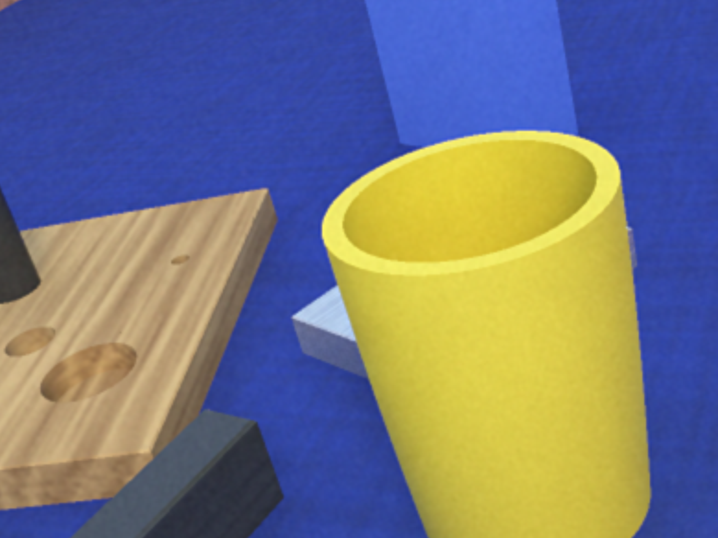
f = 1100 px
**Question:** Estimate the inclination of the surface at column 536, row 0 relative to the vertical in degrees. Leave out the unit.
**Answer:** 0

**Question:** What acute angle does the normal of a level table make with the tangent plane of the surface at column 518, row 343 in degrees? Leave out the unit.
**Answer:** 2

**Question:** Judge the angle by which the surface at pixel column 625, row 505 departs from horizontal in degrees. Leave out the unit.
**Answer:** 86

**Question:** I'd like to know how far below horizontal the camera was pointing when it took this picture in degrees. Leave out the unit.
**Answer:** 28

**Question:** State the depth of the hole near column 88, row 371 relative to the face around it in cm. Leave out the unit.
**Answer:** 0.8

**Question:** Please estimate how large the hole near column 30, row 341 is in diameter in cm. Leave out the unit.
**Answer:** 1.4

